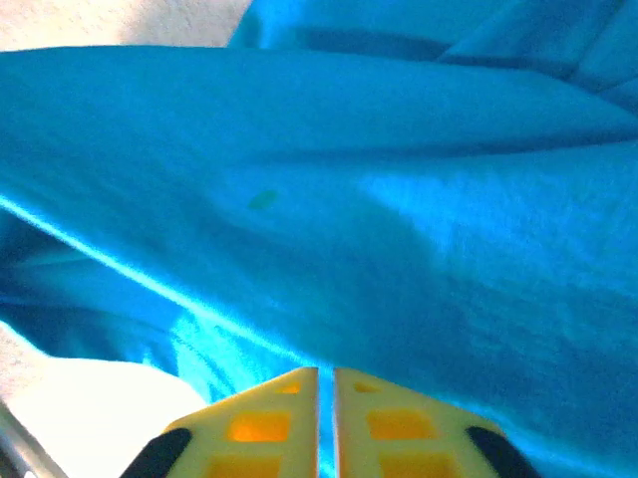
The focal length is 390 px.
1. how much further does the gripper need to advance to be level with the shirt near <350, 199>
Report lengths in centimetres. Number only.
4.1
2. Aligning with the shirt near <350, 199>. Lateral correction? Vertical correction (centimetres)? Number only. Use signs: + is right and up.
(0.7, 3.3)
